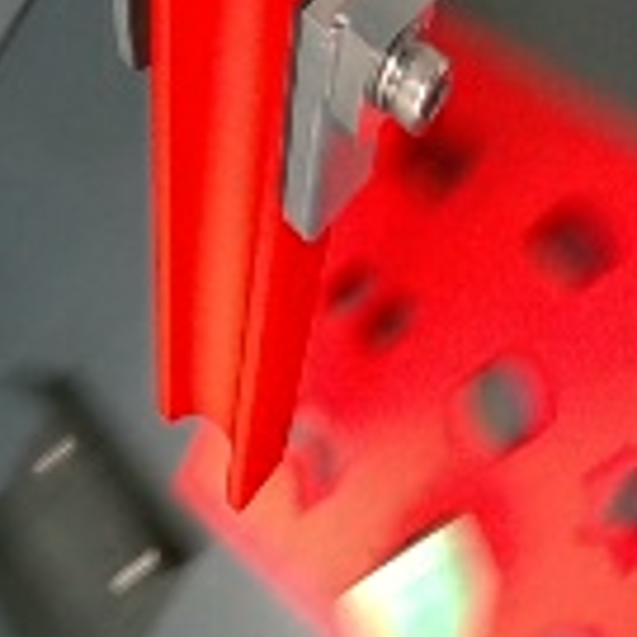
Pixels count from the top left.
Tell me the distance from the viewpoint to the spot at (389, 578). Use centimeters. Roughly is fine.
28 cm from the camera.
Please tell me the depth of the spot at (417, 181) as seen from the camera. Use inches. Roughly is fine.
Looks like 15 in.
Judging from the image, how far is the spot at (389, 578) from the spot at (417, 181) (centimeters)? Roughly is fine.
17 cm
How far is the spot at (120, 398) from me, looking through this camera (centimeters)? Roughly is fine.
46 cm.
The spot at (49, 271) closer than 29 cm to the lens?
nope
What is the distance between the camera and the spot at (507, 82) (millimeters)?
About 388 mm from the camera.
